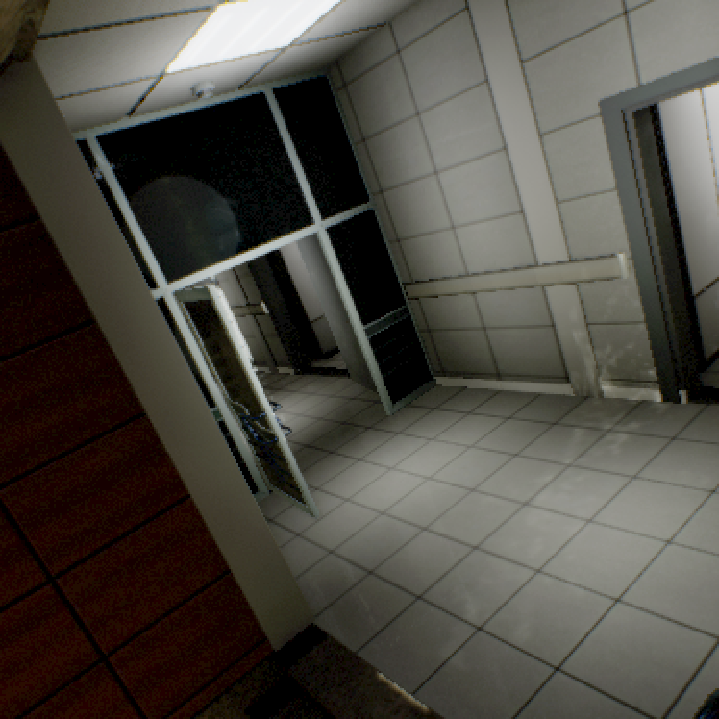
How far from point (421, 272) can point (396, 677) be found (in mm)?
4059

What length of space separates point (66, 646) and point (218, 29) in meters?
3.40

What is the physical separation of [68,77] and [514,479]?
3.67 meters

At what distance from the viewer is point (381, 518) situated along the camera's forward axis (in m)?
4.51

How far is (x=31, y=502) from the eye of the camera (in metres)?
2.86

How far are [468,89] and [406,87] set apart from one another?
68 cm

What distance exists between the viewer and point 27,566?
2852 millimetres

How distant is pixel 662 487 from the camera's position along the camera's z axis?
142 inches

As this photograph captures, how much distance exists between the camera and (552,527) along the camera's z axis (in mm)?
3637

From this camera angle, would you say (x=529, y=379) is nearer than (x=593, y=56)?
No

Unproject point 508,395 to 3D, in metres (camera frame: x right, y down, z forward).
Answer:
(1.43, 0.36, 5.79)

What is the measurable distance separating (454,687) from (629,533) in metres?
1.34

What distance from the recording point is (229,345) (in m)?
4.66

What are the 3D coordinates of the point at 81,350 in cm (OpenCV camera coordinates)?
(-130, -2, 299)

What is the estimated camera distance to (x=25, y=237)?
2.87 meters

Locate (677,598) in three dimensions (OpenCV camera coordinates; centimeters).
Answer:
(152, 115, 277)

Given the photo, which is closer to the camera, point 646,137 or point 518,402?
point 646,137

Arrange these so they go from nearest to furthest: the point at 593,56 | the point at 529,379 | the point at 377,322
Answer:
the point at 593,56, the point at 529,379, the point at 377,322

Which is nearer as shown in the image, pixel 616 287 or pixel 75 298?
pixel 75 298

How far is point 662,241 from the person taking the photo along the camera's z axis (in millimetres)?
4157

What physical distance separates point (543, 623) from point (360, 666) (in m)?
0.98

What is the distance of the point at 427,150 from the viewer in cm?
542

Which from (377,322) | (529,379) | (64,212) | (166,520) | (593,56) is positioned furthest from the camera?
(377,322)
